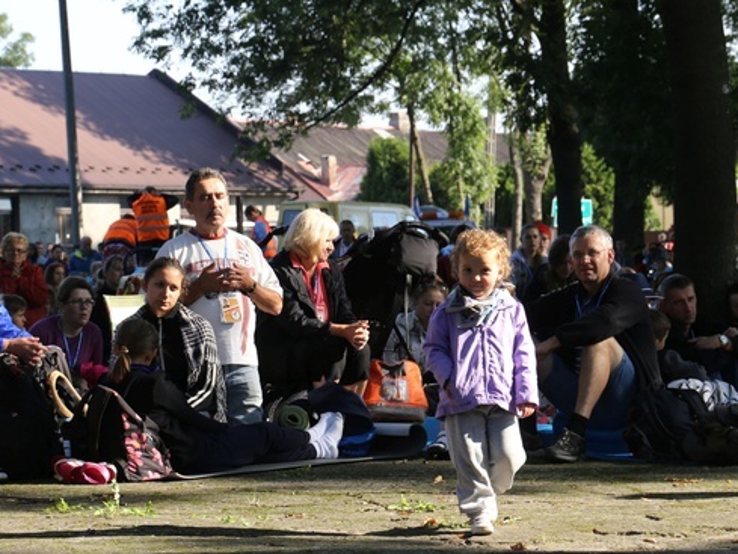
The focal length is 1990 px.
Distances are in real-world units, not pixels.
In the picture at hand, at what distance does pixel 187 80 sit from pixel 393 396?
2600 cm

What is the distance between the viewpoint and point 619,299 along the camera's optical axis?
1292 cm

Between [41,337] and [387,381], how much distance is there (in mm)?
2590

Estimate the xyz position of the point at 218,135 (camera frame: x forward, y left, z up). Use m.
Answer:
(69.91, 5.31, 4.99)

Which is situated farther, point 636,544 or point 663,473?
point 663,473

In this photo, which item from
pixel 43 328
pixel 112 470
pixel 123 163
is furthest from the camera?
pixel 123 163

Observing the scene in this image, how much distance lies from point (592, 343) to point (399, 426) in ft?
6.31

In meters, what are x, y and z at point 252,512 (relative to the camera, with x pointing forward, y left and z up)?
(10.51, 0.62, -1.25)

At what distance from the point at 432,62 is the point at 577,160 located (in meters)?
10.7

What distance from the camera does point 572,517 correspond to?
10008 mm

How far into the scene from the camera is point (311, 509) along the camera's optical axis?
1062 centimetres

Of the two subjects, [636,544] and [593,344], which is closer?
[636,544]

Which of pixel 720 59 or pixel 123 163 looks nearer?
pixel 720 59

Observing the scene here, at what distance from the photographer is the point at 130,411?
12.0 m

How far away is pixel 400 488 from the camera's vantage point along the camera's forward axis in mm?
11667

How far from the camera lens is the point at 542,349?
12704 millimetres

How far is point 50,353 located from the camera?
1263cm

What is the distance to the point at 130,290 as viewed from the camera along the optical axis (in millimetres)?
16771

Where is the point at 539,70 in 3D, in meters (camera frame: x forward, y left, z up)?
(32.99, -2.83, 3.43)

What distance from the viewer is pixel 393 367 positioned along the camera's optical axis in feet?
48.2

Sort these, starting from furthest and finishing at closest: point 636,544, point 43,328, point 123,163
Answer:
point 123,163 → point 43,328 → point 636,544

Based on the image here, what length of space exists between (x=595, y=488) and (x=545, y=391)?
2056mm

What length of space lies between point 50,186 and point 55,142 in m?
2.98
